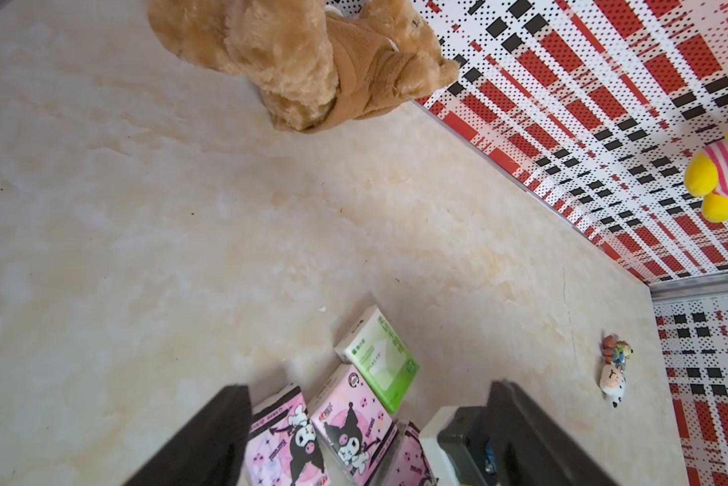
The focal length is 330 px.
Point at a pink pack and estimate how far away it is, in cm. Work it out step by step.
Position in the image: (351, 418)
Endpoints: (325, 384), (380, 460)
Apparent size = √((380 − 325)² + (460 − 384)²) = 94 px
Actual size ≈ 7.5 cm
Depth = focal length × actual size ÷ apparent size = 330 × 7.5 ÷ 94 = 26.3 cm
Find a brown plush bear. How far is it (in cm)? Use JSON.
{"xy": [331, 69], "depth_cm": 27.9}
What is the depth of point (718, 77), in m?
0.42
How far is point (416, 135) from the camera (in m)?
0.49
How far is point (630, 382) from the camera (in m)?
0.61
